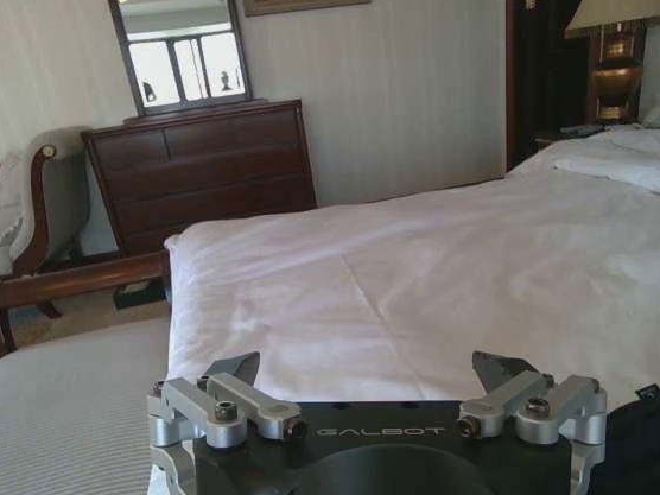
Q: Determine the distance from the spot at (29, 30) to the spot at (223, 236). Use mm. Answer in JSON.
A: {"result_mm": 2350}
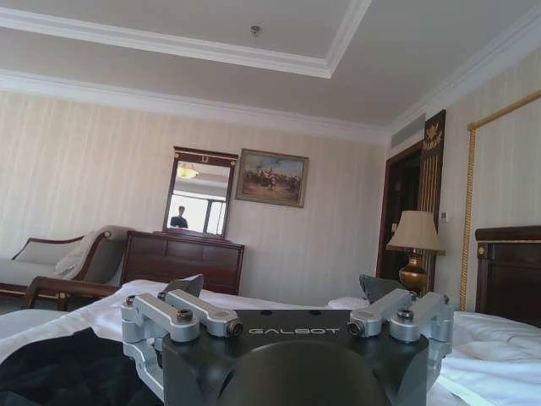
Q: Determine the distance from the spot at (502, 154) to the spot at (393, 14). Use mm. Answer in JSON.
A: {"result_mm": 1148}
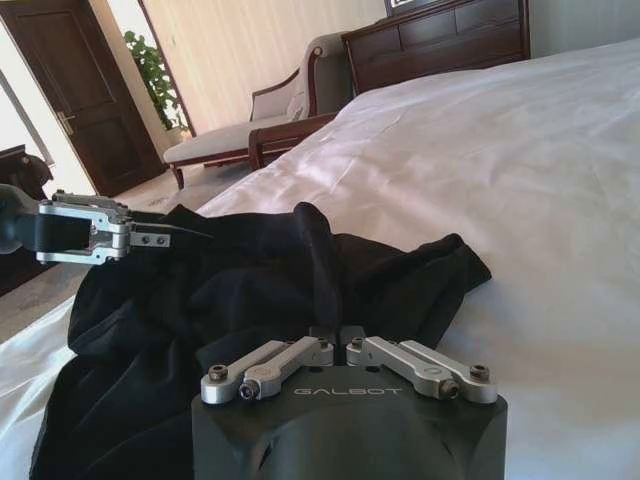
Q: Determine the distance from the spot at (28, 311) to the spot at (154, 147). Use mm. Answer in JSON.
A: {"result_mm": 3054}
